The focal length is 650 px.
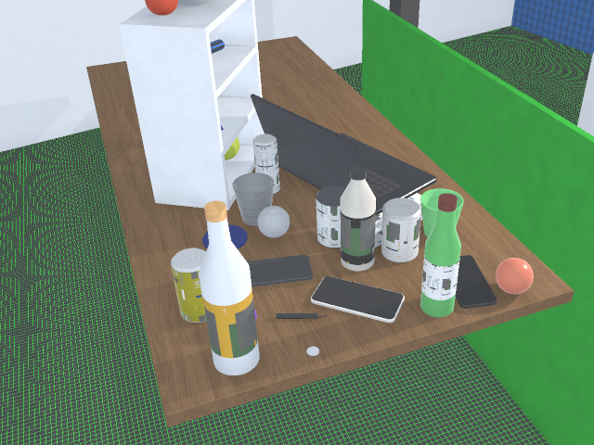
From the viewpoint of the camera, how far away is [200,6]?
52.89 inches

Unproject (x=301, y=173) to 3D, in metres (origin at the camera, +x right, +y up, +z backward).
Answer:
(0.010, 0.115, -1.529)

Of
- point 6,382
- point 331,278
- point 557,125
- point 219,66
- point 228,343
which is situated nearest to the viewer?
point 228,343

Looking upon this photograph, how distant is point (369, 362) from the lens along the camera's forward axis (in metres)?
1.087

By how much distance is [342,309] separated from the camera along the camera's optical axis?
3.793ft

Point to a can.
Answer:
(266,158)

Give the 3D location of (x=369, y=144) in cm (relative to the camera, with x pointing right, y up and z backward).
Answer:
(19.0, 20.5, -168.2)

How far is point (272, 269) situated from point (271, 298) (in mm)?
75

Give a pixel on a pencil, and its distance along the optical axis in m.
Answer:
(299,315), 1.144 m

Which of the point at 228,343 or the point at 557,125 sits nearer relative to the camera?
the point at 228,343

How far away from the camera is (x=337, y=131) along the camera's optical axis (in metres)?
1.751

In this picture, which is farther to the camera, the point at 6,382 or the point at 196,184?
the point at 6,382

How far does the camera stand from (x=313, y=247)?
4.333 ft

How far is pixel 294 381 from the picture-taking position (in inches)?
41.25

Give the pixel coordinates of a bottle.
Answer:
(441, 260)

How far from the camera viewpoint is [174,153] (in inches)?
55.11

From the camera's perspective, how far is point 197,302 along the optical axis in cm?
112.4

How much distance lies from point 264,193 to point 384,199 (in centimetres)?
27.8

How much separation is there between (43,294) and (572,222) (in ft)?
6.426

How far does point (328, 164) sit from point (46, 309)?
5.105ft
